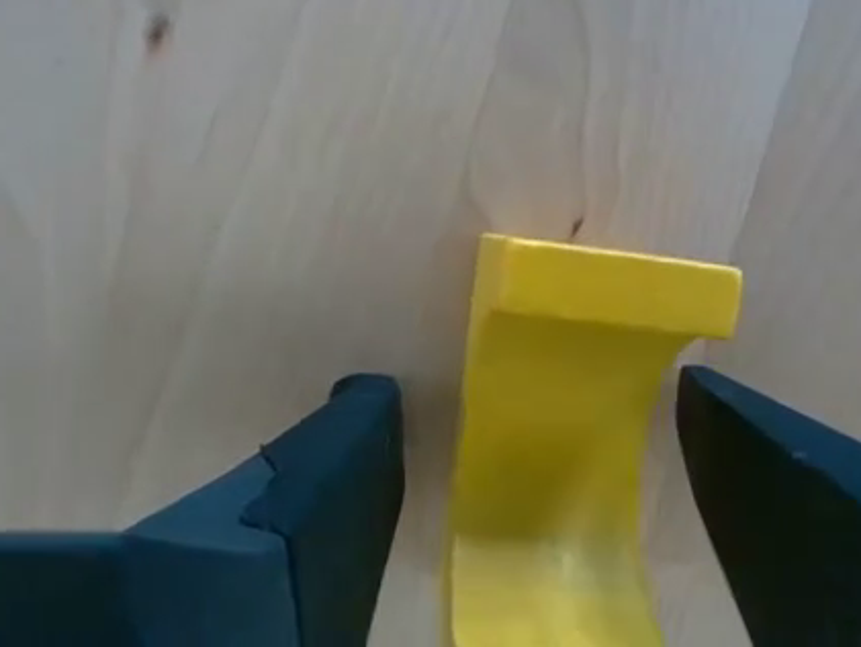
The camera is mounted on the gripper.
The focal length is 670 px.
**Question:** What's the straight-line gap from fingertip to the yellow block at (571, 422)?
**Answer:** Something like 1.5 cm.

